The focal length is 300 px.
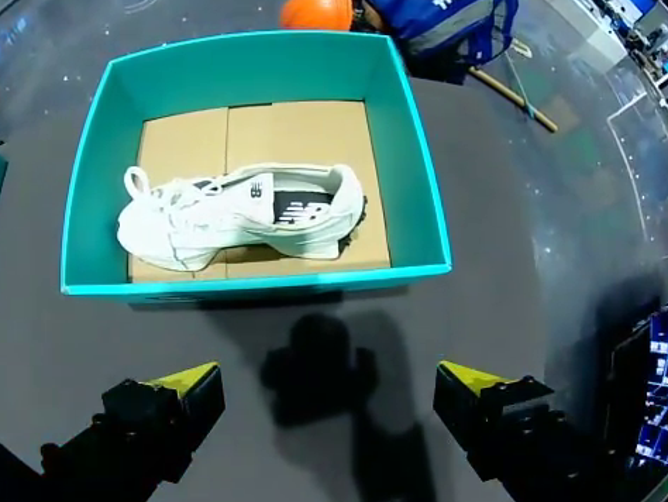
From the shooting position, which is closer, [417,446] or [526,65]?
[417,446]

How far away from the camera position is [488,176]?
17.78 inches

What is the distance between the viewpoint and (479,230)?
426mm

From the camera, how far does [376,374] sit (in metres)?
0.357

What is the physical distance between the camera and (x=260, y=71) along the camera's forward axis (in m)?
0.338

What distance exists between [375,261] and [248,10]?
5.376ft

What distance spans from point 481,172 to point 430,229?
0.265 m

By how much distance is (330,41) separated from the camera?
0.306 metres

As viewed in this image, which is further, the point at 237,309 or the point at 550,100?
the point at 550,100

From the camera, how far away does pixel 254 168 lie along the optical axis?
27.2cm

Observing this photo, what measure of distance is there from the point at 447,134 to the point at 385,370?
0.386m

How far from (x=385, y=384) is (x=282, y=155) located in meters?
0.335

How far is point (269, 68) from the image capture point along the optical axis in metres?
0.338

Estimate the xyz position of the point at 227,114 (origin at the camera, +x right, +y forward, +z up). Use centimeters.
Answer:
(-15.7, 39.4, 20.5)

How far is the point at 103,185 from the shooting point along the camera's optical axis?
274mm

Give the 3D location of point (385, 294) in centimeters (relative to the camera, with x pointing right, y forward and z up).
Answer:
(6.7, 38.1, -5.5)

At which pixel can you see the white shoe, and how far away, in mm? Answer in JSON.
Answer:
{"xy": [238, 215], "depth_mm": 261}

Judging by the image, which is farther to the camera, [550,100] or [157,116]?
[550,100]
